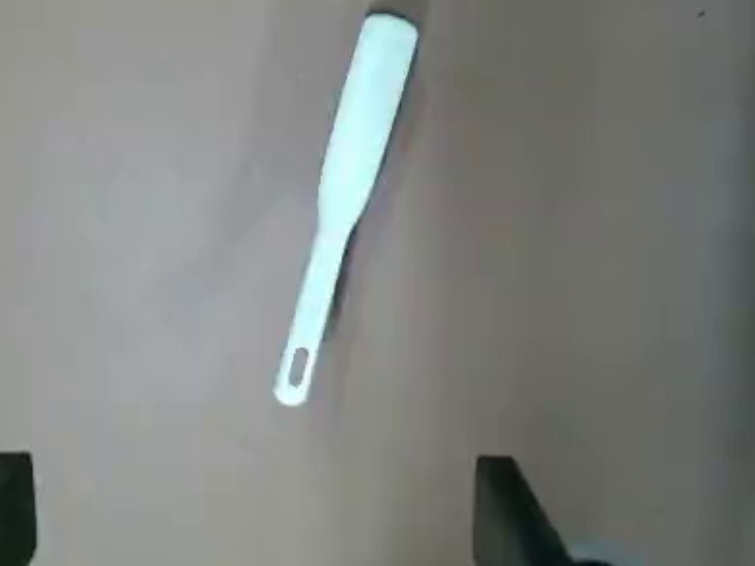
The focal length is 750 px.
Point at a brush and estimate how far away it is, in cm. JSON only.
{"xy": [335, 203], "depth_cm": 52.7}
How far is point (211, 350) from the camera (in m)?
0.607
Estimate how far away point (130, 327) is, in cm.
60.5
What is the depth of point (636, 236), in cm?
57.6
